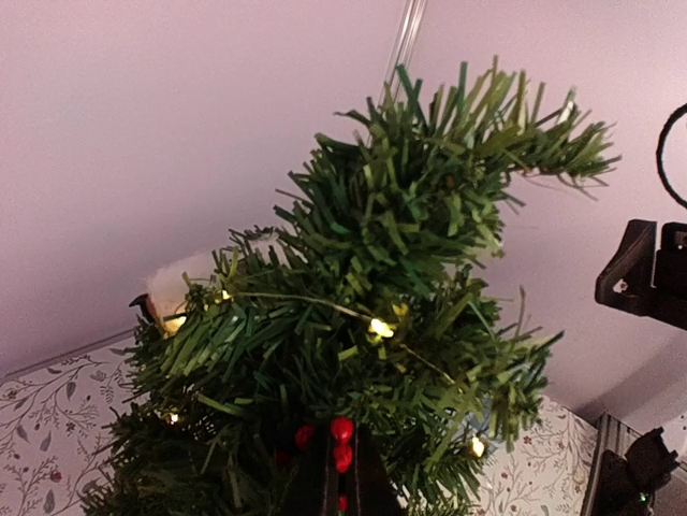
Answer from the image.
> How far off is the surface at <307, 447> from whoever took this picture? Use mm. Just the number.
79
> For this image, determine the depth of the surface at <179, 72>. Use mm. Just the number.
407
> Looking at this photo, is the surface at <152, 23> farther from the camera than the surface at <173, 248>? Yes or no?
No
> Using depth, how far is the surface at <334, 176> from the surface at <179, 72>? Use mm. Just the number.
430
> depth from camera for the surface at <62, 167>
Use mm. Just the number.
345
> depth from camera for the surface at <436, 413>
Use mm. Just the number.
92
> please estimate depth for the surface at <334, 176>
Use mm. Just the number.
98
